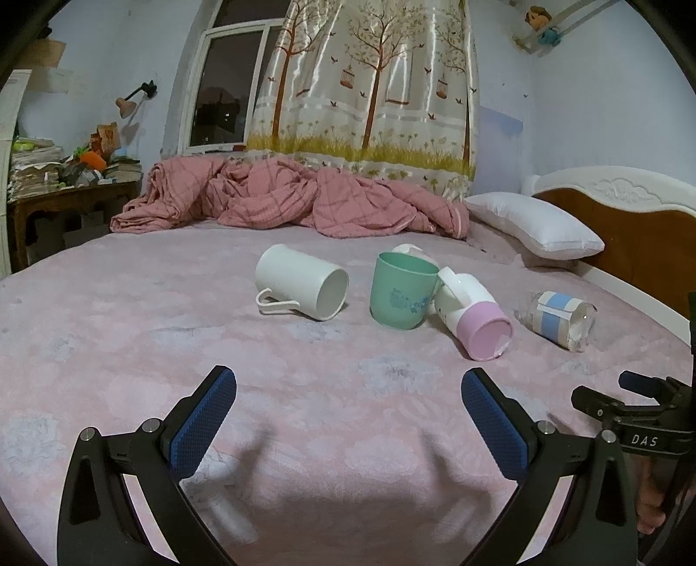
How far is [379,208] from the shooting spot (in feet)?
3.443

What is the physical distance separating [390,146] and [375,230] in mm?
514

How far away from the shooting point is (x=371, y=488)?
125mm

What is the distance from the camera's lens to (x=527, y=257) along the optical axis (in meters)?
0.807

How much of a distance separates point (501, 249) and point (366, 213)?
567 millimetres

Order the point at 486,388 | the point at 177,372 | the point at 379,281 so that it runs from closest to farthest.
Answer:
the point at 486,388
the point at 177,372
the point at 379,281

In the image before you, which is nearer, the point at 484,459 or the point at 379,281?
the point at 484,459

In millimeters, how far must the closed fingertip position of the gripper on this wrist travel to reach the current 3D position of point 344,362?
134

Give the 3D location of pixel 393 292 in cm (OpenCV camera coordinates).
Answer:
(5.9, 0.2, 33.9)

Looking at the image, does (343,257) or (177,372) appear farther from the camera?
(343,257)

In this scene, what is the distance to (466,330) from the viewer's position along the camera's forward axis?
27.8cm

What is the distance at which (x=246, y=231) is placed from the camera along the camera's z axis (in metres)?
0.842

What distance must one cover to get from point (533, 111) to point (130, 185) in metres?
2.513

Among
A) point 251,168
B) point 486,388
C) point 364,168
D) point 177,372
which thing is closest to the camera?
point 486,388

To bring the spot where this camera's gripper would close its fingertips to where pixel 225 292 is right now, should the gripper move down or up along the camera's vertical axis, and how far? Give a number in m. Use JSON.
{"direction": "up", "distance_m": 0.032}

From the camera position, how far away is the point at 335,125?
1141mm

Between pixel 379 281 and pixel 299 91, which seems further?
pixel 299 91

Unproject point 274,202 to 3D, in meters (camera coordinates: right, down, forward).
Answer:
(-0.263, -0.321, 0.915)

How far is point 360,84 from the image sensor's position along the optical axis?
1082 mm

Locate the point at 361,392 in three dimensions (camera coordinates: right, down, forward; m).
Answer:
(0.013, 0.087, 0.217)

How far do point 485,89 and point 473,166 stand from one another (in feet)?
1.784

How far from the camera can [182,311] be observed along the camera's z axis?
30.3 centimetres

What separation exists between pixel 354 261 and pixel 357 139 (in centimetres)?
88.3

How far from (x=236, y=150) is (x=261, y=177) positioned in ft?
1.701

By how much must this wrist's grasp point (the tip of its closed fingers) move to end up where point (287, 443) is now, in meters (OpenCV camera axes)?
(-0.038, 0.065, 0.023)

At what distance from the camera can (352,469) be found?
13.8 centimetres

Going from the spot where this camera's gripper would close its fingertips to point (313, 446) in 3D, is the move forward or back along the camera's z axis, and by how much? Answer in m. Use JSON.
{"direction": "forward", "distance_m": 0.024}
